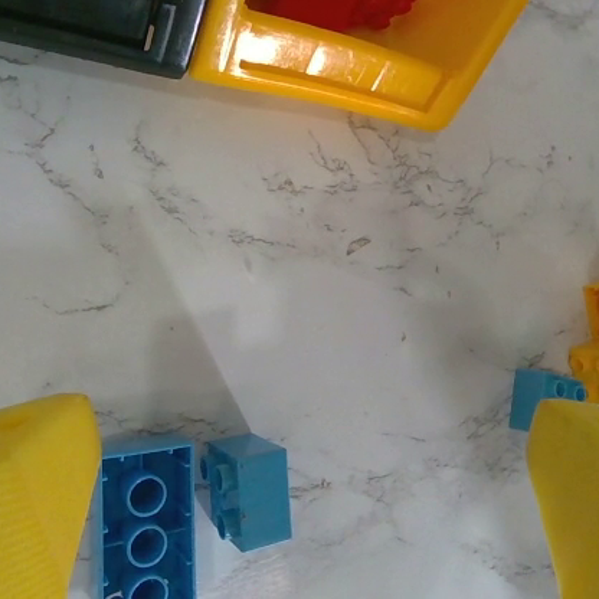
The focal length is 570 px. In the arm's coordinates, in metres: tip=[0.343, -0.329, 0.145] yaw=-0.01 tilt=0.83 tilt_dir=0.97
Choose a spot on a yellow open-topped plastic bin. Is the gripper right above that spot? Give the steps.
Yellow open-topped plastic bin: pixel (411, 74)
Where the gripper would land: (131, 374)
Offset right in the image: about 0.096 m
Offset up in the image: about 0.122 m
Image right, in the arm's axes = (cos(yaw), sin(yaw)) = (cos(-0.01), sin(-0.01)) = (1.000, -0.010)
Image up, in the arm's axes = (-sin(yaw), cos(yaw)) = (0.010, 1.000)
Move = offset right * image right + offset up * image up = 0.096 * (1.000, -0.010) + 0.122 * (0.010, 1.000) = (0.097, 0.121) m
Goal = tip + move = (0.343, -0.329) + (0.097, 0.121) = (0.440, -0.208) m
Distance to move = sqrt(0.097^2 + 0.121^2) = 0.155 m
Lined up (within 0.02 m)? 0.155 >= 0.02, so no
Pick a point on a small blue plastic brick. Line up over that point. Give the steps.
Small blue plastic brick: pixel (244, 468)
Where the gripper would land: (131, 374)
Offset right in the image: about 0.031 m
Offset up in the image: about -0.031 m
Image right, in the arm's axes = (cos(yaw), sin(yaw)) = (cos(-0.01), sin(-0.01)) = (1.000, -0.010)
Image up, in the arm's axes = (-sin(yaw), cos(yaw)) = (0.010, 1.000)
Move = offset right * image right + offset up * image up = 0.031 * (1.000, -0.010) + (-0.031) * (0.010, 1.000) = (0.031, -0.031) m
Goal = tip + move = (0.343, -0.329) + (0.031, -0.031) = (0.374, -0.360) m
Distance to move = sqrt(0.031^2 + (-0.031)^2) = 0.044 m
Already lined up (within 0.02 m)? 0.044 >= 0.02, so no
